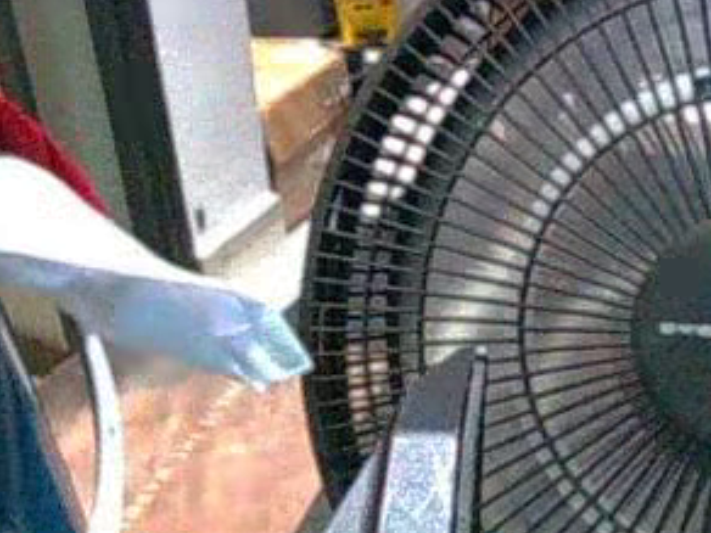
What distance is point (x=137, y=278) from the camera at? Use millimeters. Reply in plain English. Measured from the camera, point (x=137, y=278) is 286mm away.
Point (x=578, y=431) is how far from the camera? Use millimeters. Reply in plain English. Along the camera's viewing axis, point (x=578, y=431) is 326mm out.
How far is it from point (x=578, y=431) over to point (x=695, y=74)? Use millimeters. Reply in plain English. A string stretched from point (x=578, y=431) to point (x=695, y=74) would measure 125mm.
